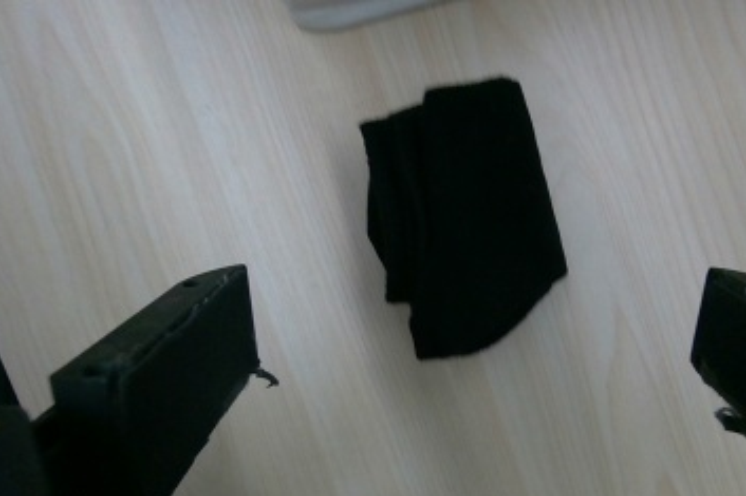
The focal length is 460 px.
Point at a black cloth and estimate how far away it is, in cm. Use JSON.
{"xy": [461, 216], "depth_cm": 19.1}
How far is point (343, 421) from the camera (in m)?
0.206
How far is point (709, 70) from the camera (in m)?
0.218
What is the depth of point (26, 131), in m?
0.188
